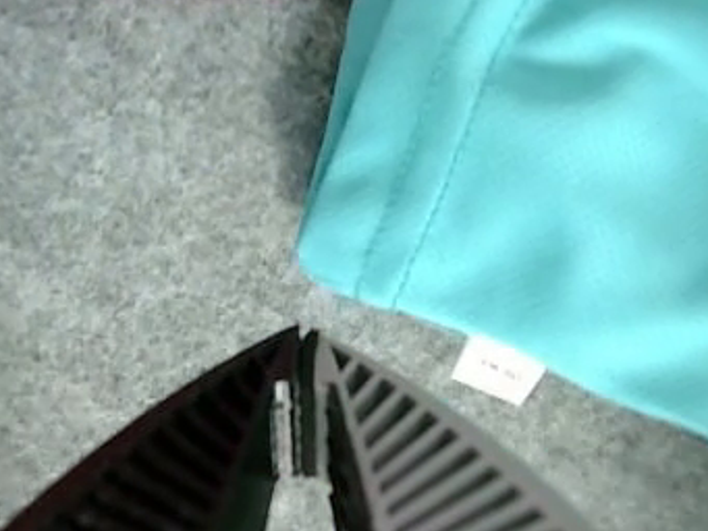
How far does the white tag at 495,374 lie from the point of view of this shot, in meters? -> Its depth is about 0.187 meters.
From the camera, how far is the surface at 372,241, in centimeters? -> About 16.4 centimeters.
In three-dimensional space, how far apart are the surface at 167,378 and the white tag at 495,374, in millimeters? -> approx 65 millimeters
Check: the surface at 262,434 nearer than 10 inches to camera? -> Yes.
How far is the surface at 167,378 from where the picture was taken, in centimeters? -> The surface at 167,378 sits about 19.0 centimeters away.
